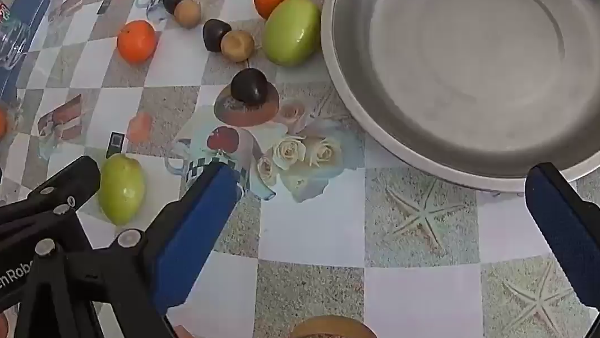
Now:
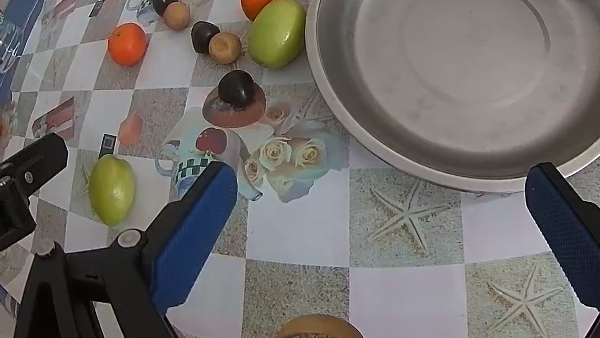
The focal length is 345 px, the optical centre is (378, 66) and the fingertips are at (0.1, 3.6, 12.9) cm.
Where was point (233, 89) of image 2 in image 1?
[246, 87]
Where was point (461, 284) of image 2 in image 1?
[477, 283]
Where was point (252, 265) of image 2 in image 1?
[265, 265]
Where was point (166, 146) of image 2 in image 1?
[177, 145]
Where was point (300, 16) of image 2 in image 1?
[315, 14]
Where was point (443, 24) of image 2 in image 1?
[459, 24]
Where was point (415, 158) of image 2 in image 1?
[432, 156]
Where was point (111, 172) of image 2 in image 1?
[122, 171]
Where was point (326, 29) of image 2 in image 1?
[341, 27]
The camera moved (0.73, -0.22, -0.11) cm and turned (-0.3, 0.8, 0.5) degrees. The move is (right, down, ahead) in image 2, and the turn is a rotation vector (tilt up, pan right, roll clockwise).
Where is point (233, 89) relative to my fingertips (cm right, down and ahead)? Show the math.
Match in image 1: (246, 87)
Lens distortion: small
Without the rotation = (246, 87) rotated by (0.3, -0.8, -0.5) degrees = (241, 86)
Shift in x = 241 − 233 = 8 px, too small to triangulate
Depth ≈ 21.9 cm
Right of the camera ≈ -9.9 cm
Down from the camera ≈ 1.5 cm
Offset = (right, down, depth) − fingertips = (-9.9, 1.5, 21.9) − (0.1, 3.6, 12.9) = (-10.0, -2.1, 9.0) cm
Would closing now pinch that exact spot? no
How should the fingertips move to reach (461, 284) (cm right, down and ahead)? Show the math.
Match in image 1: (477, 283)
Lens distortion: too large to triangulate
Depth ≈ 16.1 cm
Right of the camera ≈ 4.7 cm
Down from the camera ≈ 12.2 cm
Offset = (right, down, depth) − fingertips = (4.7, 12.2, 16.1) − (0.1, 3.6, 12.9) = (4.6, 8.6, 3.2) cm
Would closing now pinch that exact spot? no
